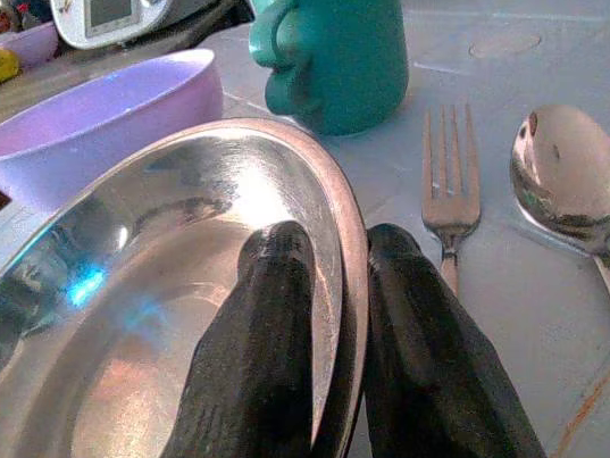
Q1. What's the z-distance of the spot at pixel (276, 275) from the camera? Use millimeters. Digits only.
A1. 75

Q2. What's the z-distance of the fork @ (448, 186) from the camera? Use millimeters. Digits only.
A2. 184

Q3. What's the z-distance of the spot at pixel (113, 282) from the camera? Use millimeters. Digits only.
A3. 184

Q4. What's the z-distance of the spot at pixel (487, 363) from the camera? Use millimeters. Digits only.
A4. 63

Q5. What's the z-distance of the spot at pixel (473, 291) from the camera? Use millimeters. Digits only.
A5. 141

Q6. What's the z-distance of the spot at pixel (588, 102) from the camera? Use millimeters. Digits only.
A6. 213

